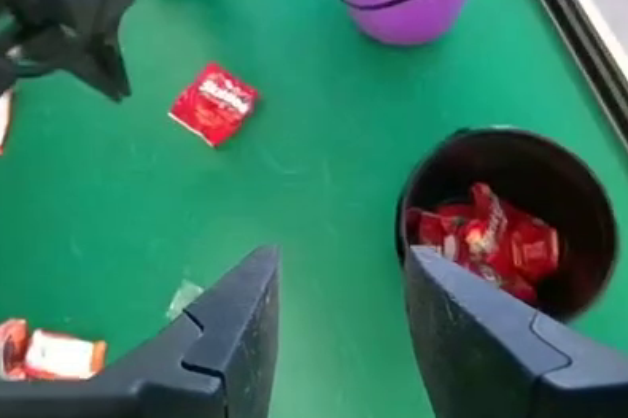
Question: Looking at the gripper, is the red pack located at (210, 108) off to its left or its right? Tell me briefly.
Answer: Confirmed: left.

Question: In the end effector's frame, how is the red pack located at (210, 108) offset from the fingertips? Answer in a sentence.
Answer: It's 109 mm left, 55 mm down and 427 mm forward.

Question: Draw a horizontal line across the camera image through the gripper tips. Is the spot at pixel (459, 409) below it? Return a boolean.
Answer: True.

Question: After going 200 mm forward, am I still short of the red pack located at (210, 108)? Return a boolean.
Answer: true

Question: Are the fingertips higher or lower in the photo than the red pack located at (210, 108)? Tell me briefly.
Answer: In the photo, the fingertips appear lower than the red pack located at (210, 108).

